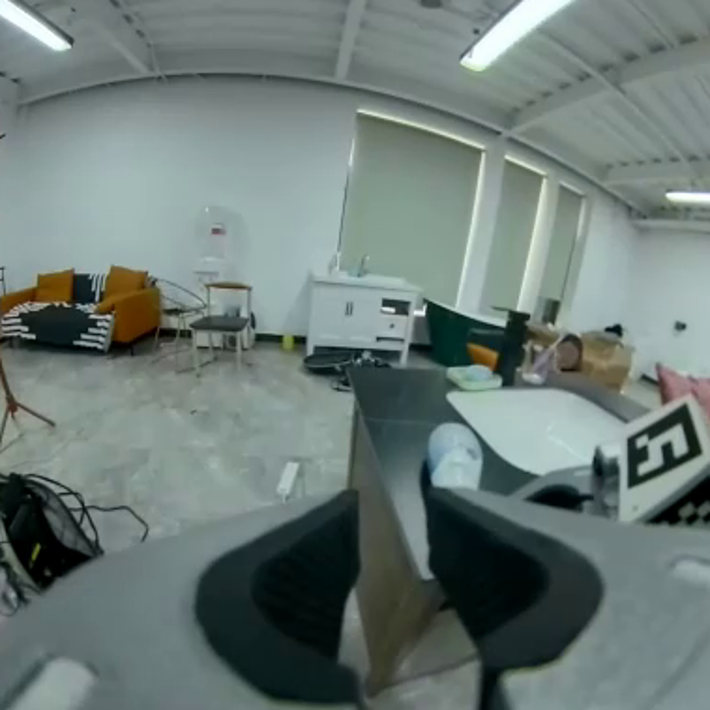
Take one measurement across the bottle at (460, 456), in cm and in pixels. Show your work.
Actual span ≈ 6.3 cm
Edges: (428, 456), (482, 456)
Span in the image = 482 - 428 = 54 px
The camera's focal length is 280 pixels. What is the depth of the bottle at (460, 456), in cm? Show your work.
Depth = focal length × actual span / span in the image = 280 × 6.3 / 54 = 32.7 cm
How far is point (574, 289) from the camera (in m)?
3.664
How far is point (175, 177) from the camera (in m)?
2.023
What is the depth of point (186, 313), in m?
1.944
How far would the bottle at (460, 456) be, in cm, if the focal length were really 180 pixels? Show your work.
Depth = focal length × actual span / span in the image = 180 × 6.3 / 54 = 21.0 cm
